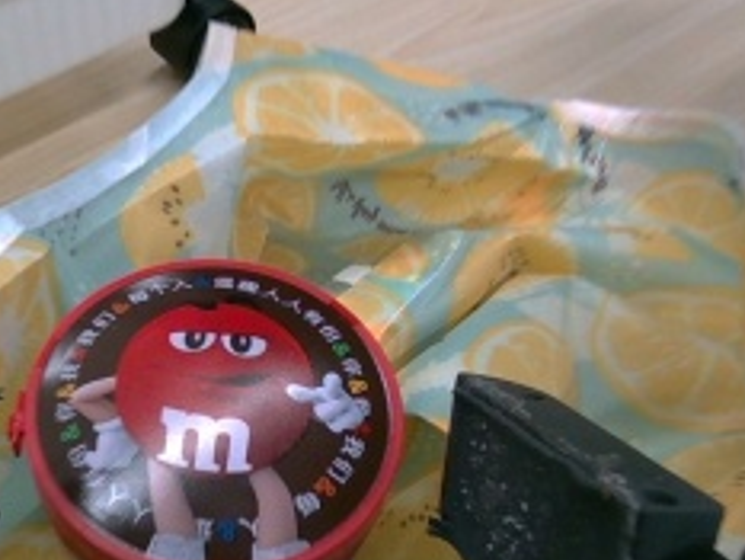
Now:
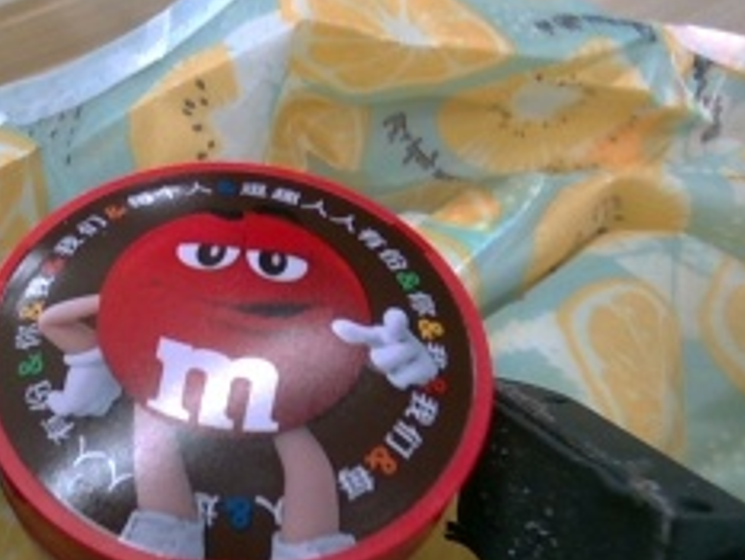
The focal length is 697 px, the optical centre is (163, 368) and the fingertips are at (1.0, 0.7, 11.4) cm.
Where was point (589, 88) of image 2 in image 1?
[494, 158]
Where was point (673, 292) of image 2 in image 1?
[564, 326]
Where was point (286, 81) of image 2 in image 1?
[244, 174]
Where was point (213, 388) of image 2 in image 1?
[204, 442]
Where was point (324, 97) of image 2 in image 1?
[278, 177]
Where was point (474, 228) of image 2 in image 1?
[407, 280]
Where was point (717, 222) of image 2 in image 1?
[600, 266]
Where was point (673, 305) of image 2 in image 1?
[564, 337]
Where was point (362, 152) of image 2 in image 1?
[315, 212]
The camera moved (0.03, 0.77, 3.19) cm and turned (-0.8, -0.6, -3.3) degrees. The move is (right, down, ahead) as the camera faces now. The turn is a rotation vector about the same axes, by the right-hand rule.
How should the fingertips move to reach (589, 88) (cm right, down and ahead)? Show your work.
Match in image 1: (494, 158)
Lens distortion: small
Without the rotation = (494, 158) rotated by (0.8, 0.6, 3.3) degrees = (516, 166)
Parallax in y = 166 - 88 = 78 px
Pixels from centre = 166 - 368 = -202 px
Depth = (focal length * move down - pixels from centre * move ahead) / parallax = (697 * 0.77 - (-202) * 3.19) / 78 = (536.69 - (-644.38)) / 78 = 1181.07 / 78 = 15.1 cm
Right of the camera: about 9.4 cm
Down from the camera: about -6.2 cm
From the fingertips = (right, down, depth) - fingertips = (9.4, -6.2, 15.1) - (1.0, 0.7, 11.4) = (8.4, -6.9, 3.7) cm
Between the fingers? no
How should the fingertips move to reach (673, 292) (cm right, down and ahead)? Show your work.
Match in image 1: (564, 326)
Lens distortion: small
Without the rotation = (564, 326) rotated by (0.8, 0.6, 3.3) degrees = (576, 339)
Parallax in x = 576 - 673 = -97 px
Pixels from centre = 576 - 163 = 413 px
Depth = (focal length * move right - pixels from centre * move ahead) / parallax = (697 * 0.03 - 413 * 3.19) / (-97) = (20.91 - 1317.47) / (-97) = -1296.56 / (-97) = 13.4 cm
Right of the camera = (x - centre x) * depth / focal length = (673 - 163) * 13.4 / 697 = 9.8 cm
Down from the camera = (y - centre y) * depth / focal length = (292 - 368) * 13.4 / 697 = -1.5 cm
From the fingertips = (right, down, depth) - fingertips = (9.8, -1.5, 13.4) - (1.0, 0.7, 11.4) = (8.8, -2.2, 2.0) cm
Between the fingers? no
